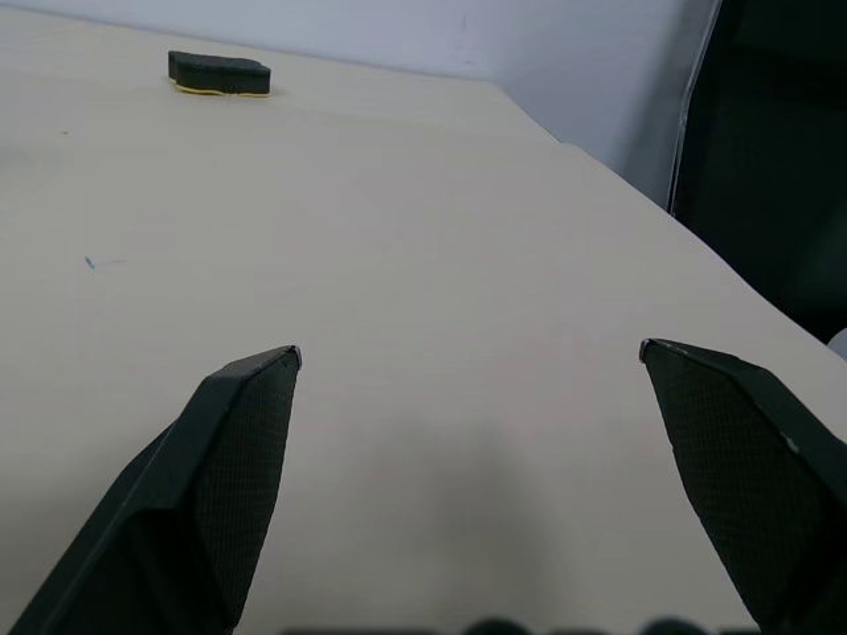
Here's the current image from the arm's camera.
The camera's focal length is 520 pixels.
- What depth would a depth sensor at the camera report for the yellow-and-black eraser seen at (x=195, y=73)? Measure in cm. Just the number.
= 40.3
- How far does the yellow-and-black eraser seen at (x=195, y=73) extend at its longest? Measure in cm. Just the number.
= 7.8
